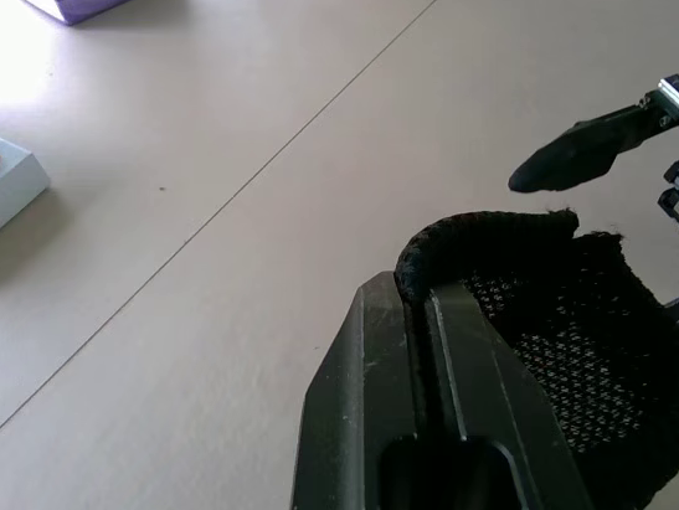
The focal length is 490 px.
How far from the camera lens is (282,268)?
0.930 feet

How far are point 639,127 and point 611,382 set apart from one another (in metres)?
0.13

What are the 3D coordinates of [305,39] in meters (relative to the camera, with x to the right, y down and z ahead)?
(-0.028, -0.180, 0.406)

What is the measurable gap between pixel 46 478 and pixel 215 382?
0.271 ft

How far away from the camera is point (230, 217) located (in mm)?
302

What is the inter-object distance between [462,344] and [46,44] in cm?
44.6

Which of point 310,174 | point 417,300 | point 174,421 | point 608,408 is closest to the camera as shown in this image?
point 417,300

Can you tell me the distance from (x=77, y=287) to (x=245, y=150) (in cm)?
13.5

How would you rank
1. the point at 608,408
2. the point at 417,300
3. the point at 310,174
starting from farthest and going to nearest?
the point at 310,174 > the point at 608,408 > the point at 417,300

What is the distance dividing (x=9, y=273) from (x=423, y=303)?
28.3 cm

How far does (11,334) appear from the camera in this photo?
257mm

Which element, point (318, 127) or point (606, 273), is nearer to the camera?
point (606, 273)

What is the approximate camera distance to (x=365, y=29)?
1.364 feet

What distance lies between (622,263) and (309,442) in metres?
0.11

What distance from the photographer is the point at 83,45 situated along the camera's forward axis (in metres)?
0.39

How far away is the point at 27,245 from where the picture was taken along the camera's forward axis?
28.9 centimetres

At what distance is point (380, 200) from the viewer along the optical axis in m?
0.31

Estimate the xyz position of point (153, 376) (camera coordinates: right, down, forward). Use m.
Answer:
(-0.094, 0.061, 0.247)

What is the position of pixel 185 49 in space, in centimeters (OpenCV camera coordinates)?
(-12.3, -16.6, 39.4)

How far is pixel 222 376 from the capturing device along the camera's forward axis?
0.812 ft

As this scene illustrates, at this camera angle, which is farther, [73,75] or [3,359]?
[73,75]

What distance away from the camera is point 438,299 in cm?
7.7

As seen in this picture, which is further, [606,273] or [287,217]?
[287,217]
